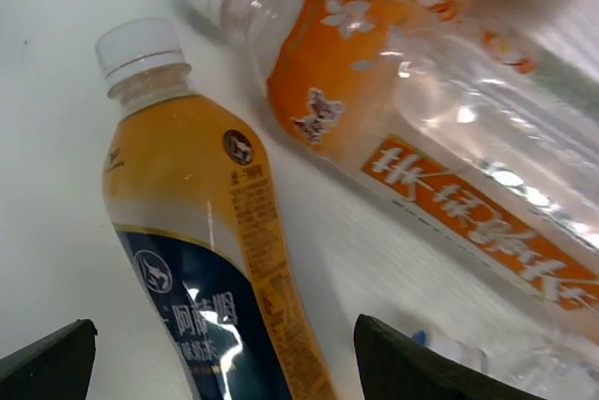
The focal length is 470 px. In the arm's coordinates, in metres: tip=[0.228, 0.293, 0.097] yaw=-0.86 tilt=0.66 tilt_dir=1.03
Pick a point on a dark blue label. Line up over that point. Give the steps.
Dark blue label: at (203, 297)
Spot straight below the gripper: (232, 316)
Gap right in the picture ≈ -0.010 m
Gap up in the picture ≈ 0.006 m
Picture right, in the arm's axes = (cos(yaw), sin(yaw)) = (cos(-0.86), sin(-0.86)) = (0.652, -0.758)
Picture up, in the arm's axes = (-sin(yaw), cos(yaw)) = (0.758, 0.652)
Move = gap right * picture right + gap up * picture up = -0.010 * (0.652, -0.758) + 0.006 * (0.758, 0.652) = (-0.002, 0.011) m
Target = tip + move = (0.228, 0.293) + (-0.002, 0.011) = (0.226, 0.304) m
Length of the move = sqrt((-0.002)^2 + 0.011^2) = 0.011 m
Already lined up (within 0.02 m)? 0.011 < 0.02, so yes
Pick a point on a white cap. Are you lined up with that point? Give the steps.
White cap: at (142, 45)
Spot straight below the gripper: (232, 316)
Gap right in the picture ≈ -0.033 m
Gap up in the picture ≈ 0.090 m
Picture right, in the arm's axes = (cos(yaw), sin(yaw)) = (cos(-0.86), sin(-0.86)) = (0.652, -0.758)
Picture up, in the arm's axes = (-sin(yaw), cos(yaw)) = (0.758, 0.652)
Move = gap right * picture right + gap up * picture up = -0.033 * (0.652, -0.758) + 0.090 * (0.758, 0.652) = (0.047, 0.084) m
Target = tip + move = (0.228, 0.293) + (0.047, 0.084) = (0.275, 0.377) m
Length of the move = sqrt(0.047^2 + 0.084^2) = 0.096 m
Lined up (within 0.02 m)? 0.096 >= 0.02, so no
